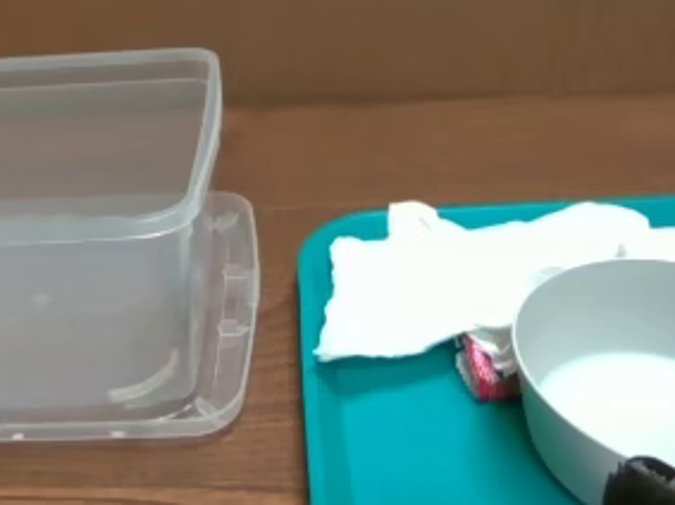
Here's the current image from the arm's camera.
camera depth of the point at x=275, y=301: 39.7 centimetres
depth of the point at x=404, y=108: 59.8 centimetres
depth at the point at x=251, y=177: 50.9 centimetres
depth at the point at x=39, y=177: 44.0 centimetres
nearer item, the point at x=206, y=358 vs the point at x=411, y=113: the point at x=206, y=358
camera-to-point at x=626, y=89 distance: 62.1 centimetres
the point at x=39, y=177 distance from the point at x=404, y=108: 28.4 centimetres
